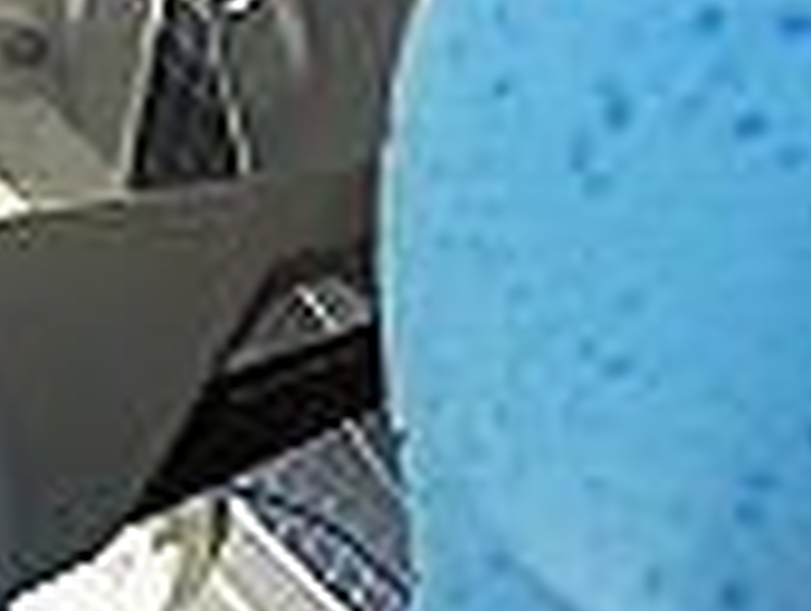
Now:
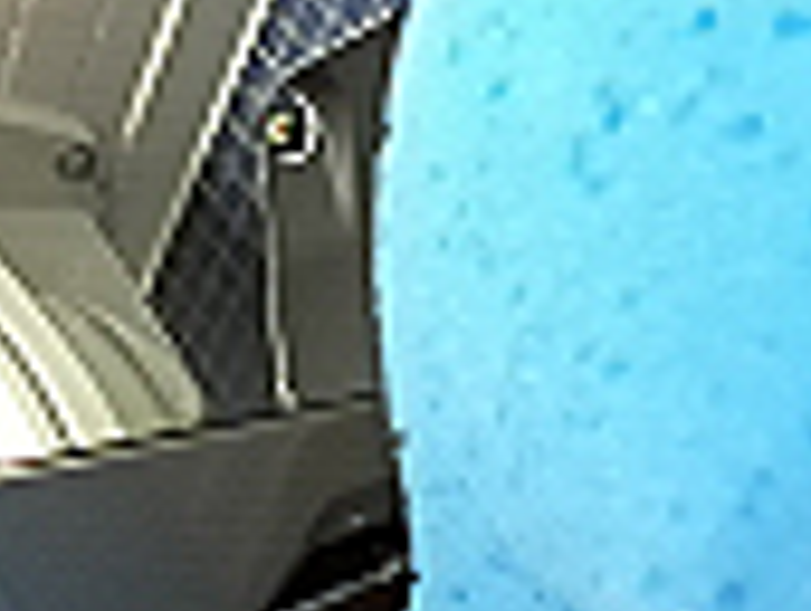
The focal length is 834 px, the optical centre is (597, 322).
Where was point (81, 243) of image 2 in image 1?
[50, 134]
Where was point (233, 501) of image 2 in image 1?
[173, 246]
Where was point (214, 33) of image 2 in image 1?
out of view
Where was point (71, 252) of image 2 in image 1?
[42, 145]
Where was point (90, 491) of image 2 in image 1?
[26, 231]
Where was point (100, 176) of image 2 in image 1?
[54, 60]
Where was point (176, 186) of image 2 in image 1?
[135, 64]
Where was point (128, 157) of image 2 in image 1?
[79, 38]
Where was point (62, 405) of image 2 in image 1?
hidden
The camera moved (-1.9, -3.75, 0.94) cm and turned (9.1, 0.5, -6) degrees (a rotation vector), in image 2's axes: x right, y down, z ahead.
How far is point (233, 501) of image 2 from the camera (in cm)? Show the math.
In image 1: (173, 246)
Lens distortion: small
Corrected for the turn = (173, 246) rotated by (-9.1, -0.5, 6) degrees = (170, 334)
Parallax in y = 334 − 501 = -167 px
Pixels from centre = 334 − 322 = 12 px
Depth = (focal length × move down − pixels from centre × move ahead) ÷ parallax = (834 × (-3.75) − 12 × 0.94) ÷ (-167) = (-3127.5 − 11.28) ÷ (-167) = -3138.78 ÷ (-167) = 18.8 cm
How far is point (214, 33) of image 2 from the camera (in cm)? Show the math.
In image 1: out of view, so can't triangulate
Depth ≈ 97.3 cm
